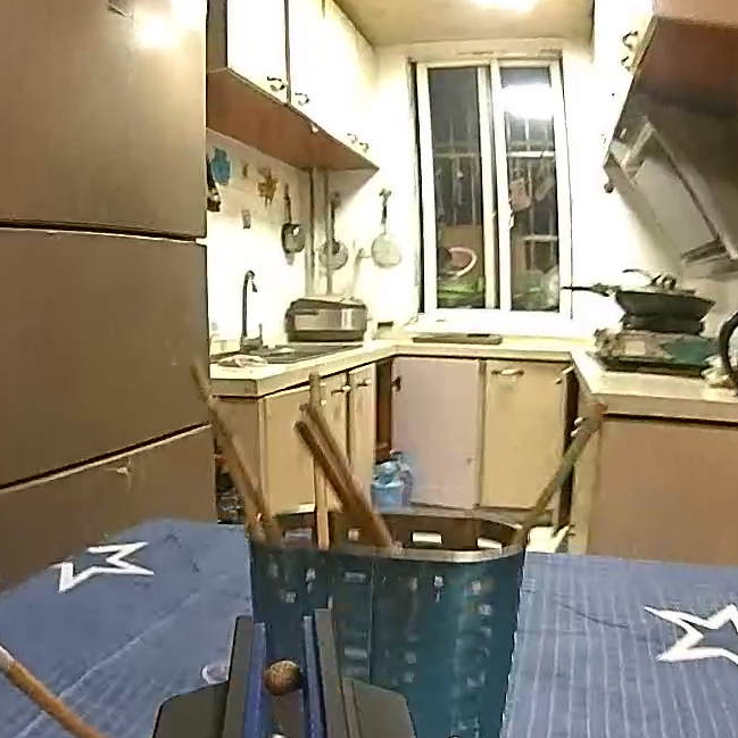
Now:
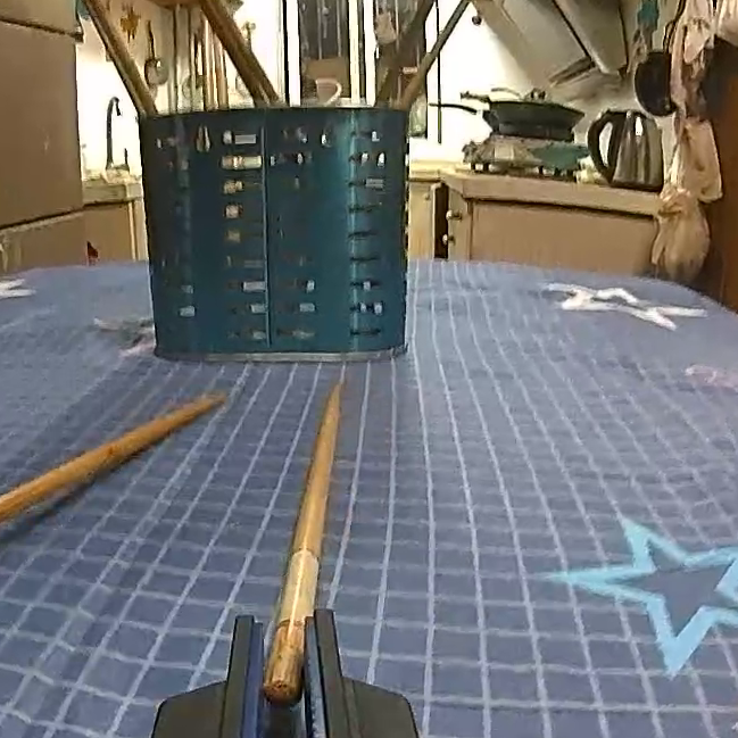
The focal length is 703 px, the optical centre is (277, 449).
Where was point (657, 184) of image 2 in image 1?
out of view
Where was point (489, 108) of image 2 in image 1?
[621, 295]
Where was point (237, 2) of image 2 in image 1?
[372, 169]
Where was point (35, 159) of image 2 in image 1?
[162, 377]
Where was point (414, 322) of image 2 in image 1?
[513, 701]
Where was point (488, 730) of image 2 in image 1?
out of view
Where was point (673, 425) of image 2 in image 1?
out of view
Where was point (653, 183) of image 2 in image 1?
out of view
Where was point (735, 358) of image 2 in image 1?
out of view
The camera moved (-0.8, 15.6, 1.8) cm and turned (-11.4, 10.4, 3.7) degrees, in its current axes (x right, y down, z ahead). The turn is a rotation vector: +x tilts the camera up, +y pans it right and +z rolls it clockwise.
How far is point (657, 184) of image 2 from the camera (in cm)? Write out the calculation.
In image 1: out of view, so can't triangulate
Depth by eye ≈ 144.8 cm
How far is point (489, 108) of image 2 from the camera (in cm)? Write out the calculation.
In image 1: (621, 295)
Lens distortion: too large to triangulate
Depth by eye ≈ 194.2 cm
